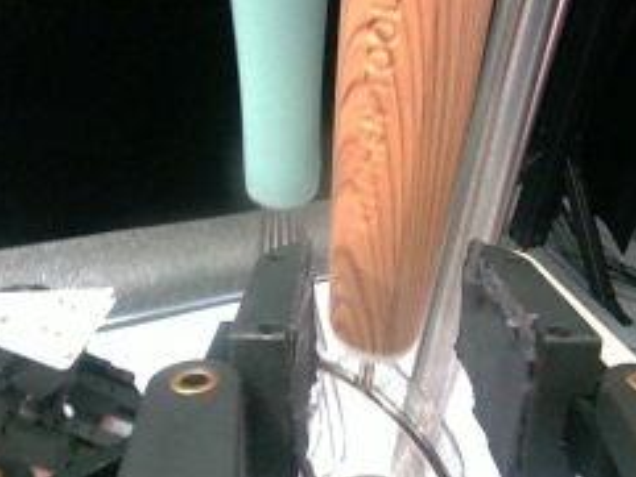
Query: Please tell me the depth of the wooden handle at 402,148 as seen from the camera.
Result: 0.13 m
Query: Please tell me the depth of the spot at 608,133 as seen from the camera.
Result: 1.37 m
Query: Please tell me the depth of the spot at 98,112 as seen from the camera.
Result: 1.12 m
Query: Please tell me the depth of the spot at 526,441 as seen from the camera.
Result: 0.08 m
Query: Please tell me the depth of the spot at 571,75 as seen from the camera.
Result: 1.29 m
Query: Please tell me the depth of the spot at 188,183 as seen from the camera.
Result: 1.30 m
Query: what depth is the spot at 183,172 at
Result: 1.27 m
Query: Give me the depth of the spot at 120,151.
Result: 1.19 m
